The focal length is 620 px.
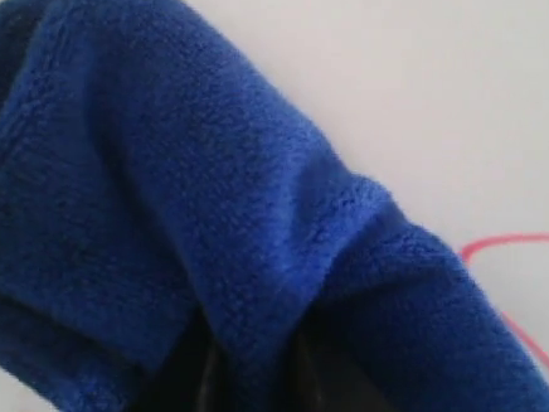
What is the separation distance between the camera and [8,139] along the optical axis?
0.093m

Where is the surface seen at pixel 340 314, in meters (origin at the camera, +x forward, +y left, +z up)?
(0.103, -0.011, -0.018)

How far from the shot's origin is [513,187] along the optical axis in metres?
0.138

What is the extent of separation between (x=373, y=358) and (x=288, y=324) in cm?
2.0

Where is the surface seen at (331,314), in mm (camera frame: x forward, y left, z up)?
(103, -9, -18)

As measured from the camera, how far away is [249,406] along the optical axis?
9.3 cm

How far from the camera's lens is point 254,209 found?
0.092 meters

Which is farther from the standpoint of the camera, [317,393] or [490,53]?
[490,53]

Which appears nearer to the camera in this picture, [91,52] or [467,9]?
[91,52]

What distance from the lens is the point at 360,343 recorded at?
0.340ft

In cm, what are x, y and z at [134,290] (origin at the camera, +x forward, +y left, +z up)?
(9.8, 2.2, -1.3)

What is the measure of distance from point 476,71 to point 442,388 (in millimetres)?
73

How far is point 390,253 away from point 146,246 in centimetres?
3.9

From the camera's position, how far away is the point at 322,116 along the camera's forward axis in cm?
14.7

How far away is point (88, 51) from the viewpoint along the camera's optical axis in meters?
0.093

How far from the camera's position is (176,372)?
0.081 meters

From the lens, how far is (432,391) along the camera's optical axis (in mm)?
101

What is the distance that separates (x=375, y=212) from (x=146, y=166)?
0.123ft

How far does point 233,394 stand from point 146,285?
0.022 meters

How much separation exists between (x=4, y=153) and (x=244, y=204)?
0.038m

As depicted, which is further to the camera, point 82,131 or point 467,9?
point 467,9

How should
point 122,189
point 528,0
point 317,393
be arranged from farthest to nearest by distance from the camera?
point 528,0
point 122,189
point 317,393

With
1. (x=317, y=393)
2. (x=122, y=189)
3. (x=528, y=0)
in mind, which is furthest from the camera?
(x=528, y=0)
